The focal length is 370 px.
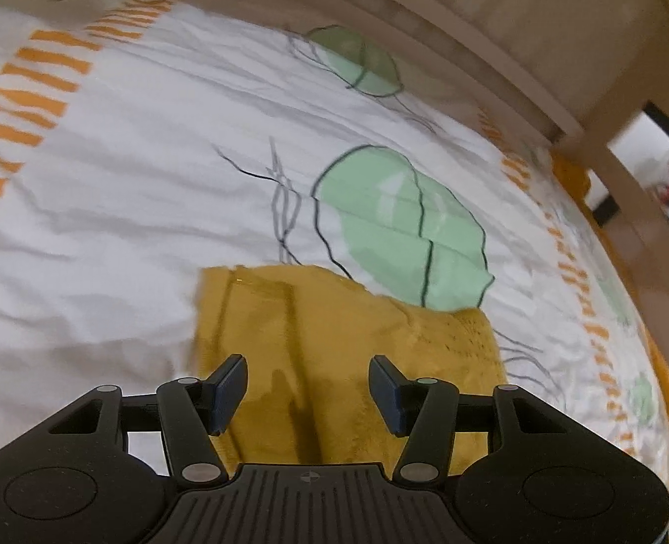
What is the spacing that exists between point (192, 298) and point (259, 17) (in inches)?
24.67

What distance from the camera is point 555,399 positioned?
0.363 metres

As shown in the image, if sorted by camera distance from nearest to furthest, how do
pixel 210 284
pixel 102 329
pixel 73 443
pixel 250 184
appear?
pixel 73 443
pixel 102 329
pixel 210 284
pixel 250 184

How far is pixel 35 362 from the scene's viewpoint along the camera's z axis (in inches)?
5.64

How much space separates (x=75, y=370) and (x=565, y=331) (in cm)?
57.5

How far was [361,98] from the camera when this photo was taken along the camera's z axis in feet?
1.835

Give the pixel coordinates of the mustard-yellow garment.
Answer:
[343,345]

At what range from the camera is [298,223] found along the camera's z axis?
332 millimetres

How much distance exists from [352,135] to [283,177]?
123mm

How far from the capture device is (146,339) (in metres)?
0.194

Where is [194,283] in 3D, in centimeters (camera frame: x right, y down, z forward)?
(-9.3, 0.8, 23.3)

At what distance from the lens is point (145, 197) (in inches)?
9.91

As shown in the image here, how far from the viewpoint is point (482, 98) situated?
0.969m

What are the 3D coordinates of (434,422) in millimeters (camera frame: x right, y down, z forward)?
(24, 35, 79)

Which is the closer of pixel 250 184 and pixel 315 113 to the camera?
pixel 250 184

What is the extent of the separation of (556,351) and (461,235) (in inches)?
8.17

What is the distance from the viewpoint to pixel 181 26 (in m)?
0.444

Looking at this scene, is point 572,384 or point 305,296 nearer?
point 305,296
